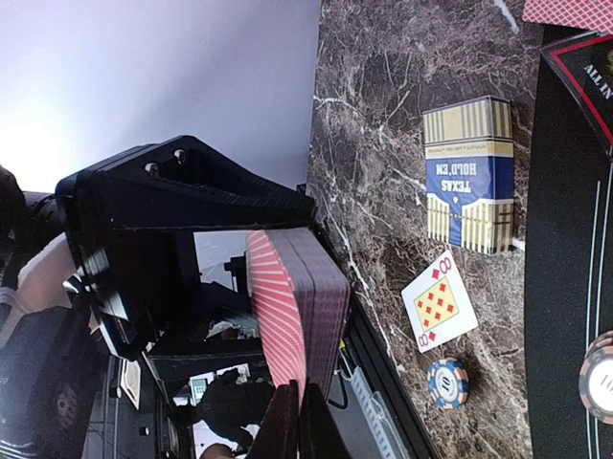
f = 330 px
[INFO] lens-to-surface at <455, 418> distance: 217 mm
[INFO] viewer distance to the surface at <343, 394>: 456 mm
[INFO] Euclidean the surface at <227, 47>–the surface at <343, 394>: 570 mm
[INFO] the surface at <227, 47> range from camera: 457 mm
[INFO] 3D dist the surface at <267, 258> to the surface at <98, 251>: 68 mm
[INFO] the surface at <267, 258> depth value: 113 mm
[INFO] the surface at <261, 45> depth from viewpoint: 468 mm
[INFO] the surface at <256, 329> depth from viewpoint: 169 mm
